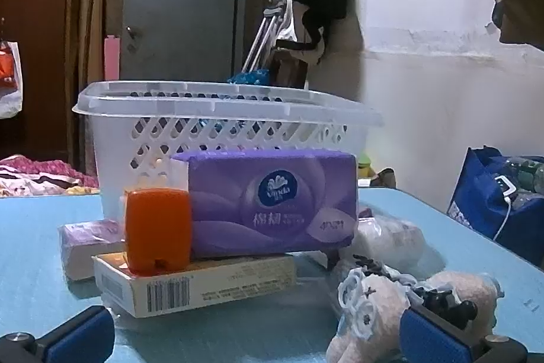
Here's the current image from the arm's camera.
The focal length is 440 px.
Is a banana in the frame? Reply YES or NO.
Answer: NO
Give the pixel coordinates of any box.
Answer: 191,287
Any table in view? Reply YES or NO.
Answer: YES
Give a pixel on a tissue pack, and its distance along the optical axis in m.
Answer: 271,204, 0.282 m
